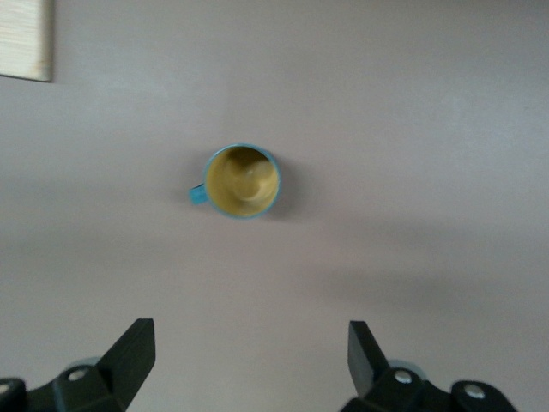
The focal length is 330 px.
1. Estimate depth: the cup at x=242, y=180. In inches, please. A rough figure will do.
18 in
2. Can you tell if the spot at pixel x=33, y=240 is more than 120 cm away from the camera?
No
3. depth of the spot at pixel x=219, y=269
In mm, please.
476 mm
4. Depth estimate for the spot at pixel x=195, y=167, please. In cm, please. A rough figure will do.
45 cm
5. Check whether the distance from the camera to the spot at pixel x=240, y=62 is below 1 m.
Yes
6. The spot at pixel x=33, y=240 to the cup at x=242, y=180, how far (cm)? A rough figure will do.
32 cm
